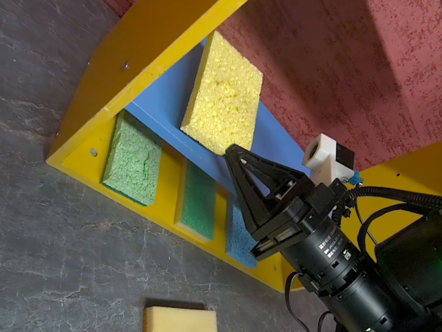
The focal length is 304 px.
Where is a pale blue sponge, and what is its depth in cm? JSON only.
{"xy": [237, 237], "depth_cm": 53.5}
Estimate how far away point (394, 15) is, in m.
0.521
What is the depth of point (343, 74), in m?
0.619
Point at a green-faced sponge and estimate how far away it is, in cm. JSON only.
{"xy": [196, 202], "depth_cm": 47.1}
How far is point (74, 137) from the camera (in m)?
0.303
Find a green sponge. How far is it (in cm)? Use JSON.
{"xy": [132, 164], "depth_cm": 39.3}
